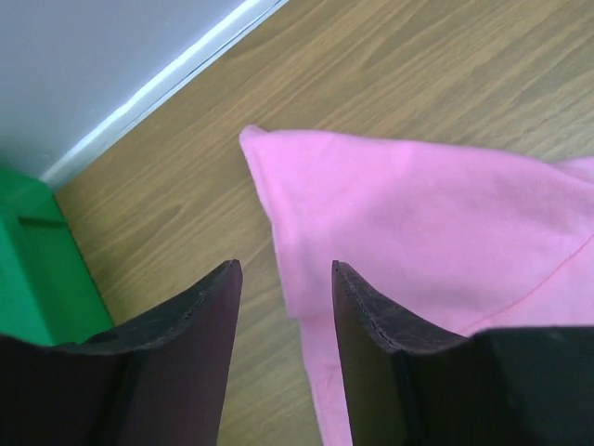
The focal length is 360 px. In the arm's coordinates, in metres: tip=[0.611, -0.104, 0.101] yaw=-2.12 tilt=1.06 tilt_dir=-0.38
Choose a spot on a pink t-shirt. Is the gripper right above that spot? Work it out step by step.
Pink t-shirt: pixel (418, 223)
Going straight down, the gripper lands at: (324, 272)
Gap right in the image ≈ 0.054 m
Gap up in the image ≈ 0.026 m
Image right, in the arm's axes = (cos(yaw), sin(yaw)) = (cos(-2.12), sin(-2.12)) = (-0.522, -0.853)
Image up, in the arm's axes = (-sin(yaw), cos(yaw)) = (0.853, -0.522)
Move = gap right × image right + gap up × image up = 0.054 × (-0.522, -0.853) + 0.026 × (0.853, -0.522) = (-0.006, -0.060) m
Goal = tip + move = (0.611, -0.104) + (-0.006, -0.060) = (0.605, -0.164) m
Distance to move = √((-0.006)² + (-0.060)²) = 0.060 m
Lined up (within 0.02 m)? 0.060 ≥ 0.02, so no
